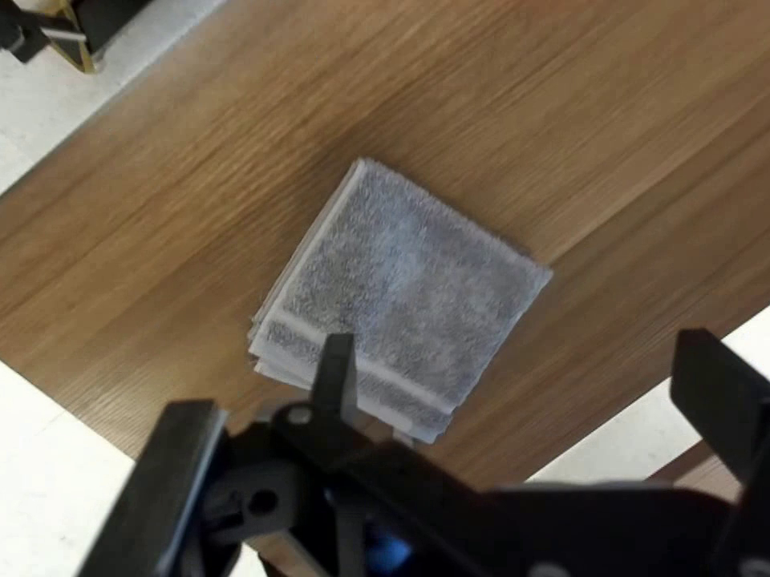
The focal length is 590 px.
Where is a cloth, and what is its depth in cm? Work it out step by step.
Location: (413, 292)
Opposite edges: (295, 251), (483, 372)
Apparent span = √((483 - 295)² + (372 - 251)²) = 224 px
Actual span ≈ 16.7 cm
Distance from the camera = focal length × actual span / apparent span = 590 × 16.7 / 224 = 44.0 cm
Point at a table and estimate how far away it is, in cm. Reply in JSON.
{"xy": [650, 152], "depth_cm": 43.5}
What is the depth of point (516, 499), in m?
0.091
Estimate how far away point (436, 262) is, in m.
0.426
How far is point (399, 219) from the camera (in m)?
0.412
